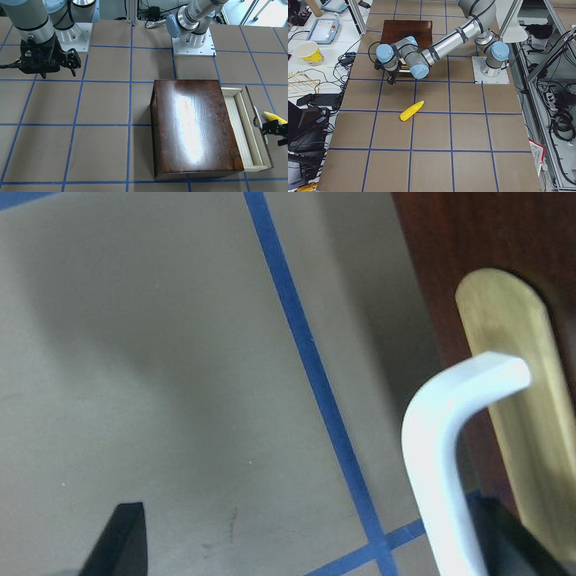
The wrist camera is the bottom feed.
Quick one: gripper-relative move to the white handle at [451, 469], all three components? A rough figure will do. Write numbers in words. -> four centimetres to the right, two centimetres up and two centimetres back
